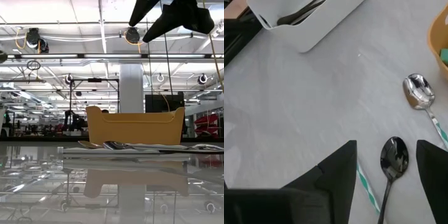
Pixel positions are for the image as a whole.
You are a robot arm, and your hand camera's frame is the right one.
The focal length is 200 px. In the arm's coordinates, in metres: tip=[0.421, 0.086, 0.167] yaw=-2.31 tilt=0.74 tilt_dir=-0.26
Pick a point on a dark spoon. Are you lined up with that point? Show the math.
Dark spoon: pixel (392, 158)
Going straight down, the gripper lands at: (425, 161)
Gap right in the image ~ -0.039 m
Gap up in the image ~ 0.003 m
Image right, in the arm's axes = (cos(yaw), sin(yaw)) = (cos(-2.31), sin(-2.31)) = (-0.674, -0.739)
Image up, in the arm's axes = (-sin(yaw), cos(yaw)) = (0.739, -0.674)
Move = gap right * image right + gap up * image up = -0.039 * (-0.674, -0.739) + 0.003 * (0.739, -0.674) = (0.029, 0.027) m
New position = tip + move = (0.421, 0.086) + (0.029, 0.027) = (0.450, 0.113) m
Length of the move = sqrt(0.029**2 + 0.027**2) = 0.040 m
Lined up (within 0.02 m)? 0.040 >= 0.02, so no
